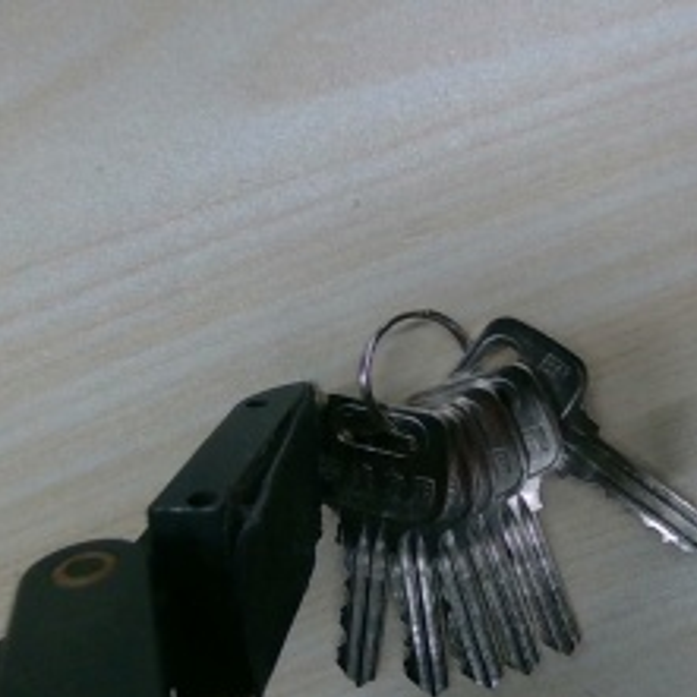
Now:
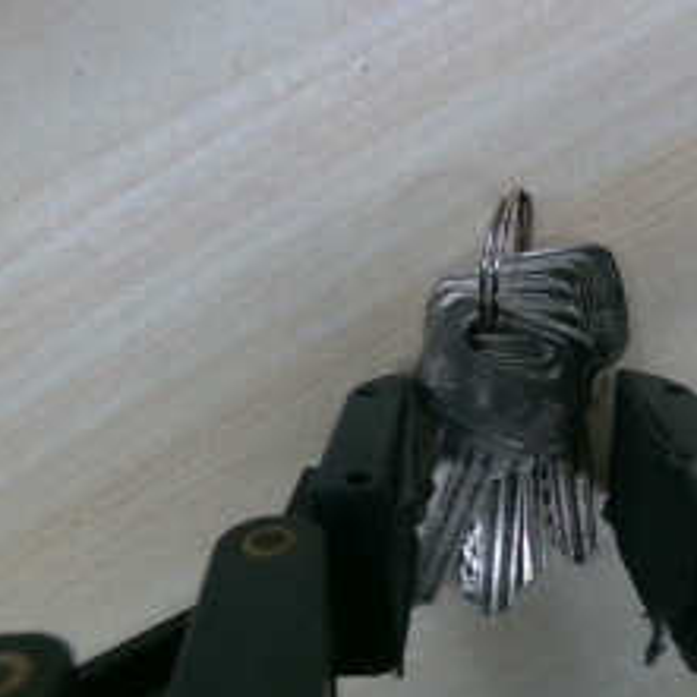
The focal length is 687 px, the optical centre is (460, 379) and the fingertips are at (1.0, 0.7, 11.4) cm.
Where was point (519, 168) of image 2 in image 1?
[486, 308]
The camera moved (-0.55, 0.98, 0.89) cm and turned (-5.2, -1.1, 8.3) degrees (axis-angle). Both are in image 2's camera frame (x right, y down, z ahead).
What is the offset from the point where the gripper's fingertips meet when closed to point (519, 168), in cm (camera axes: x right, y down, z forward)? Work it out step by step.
In image 1: (486, 308)
Lens distortion: small
Without the rotation = (486, 308) rotated by (5.2, 1.1, -8.3) degrees = (484, 240)
Parallax in y = 240 - 168 = 72 px
Pixels from centre = 240 - 379 = -139 px
Depth = (focal length * move down - pixels from centre * move ahead) / parallax = (687 * 0.98 - (-139) * 0.89) / 72 = (673.26 - (-123.71)) / 72 = 796.97 / 72 = 11.1 cm
Right of the camera = (x - centre x) * depth / focal length = (519 - 460) * 11.1 / 687 = 1.0 cm
Down from the camera = (y - centre y) * depth / focal length = (168 - 379) * 11.1 / 687 = -3.4 cm
From the fingertips = (right, down, depth) - fingertips = (1.0, -3.4, 11.1) - (1.0, 0.7, 11.4) = (0.0, -4.1, -0.3) cm
Is that point where the fingertips would close? no
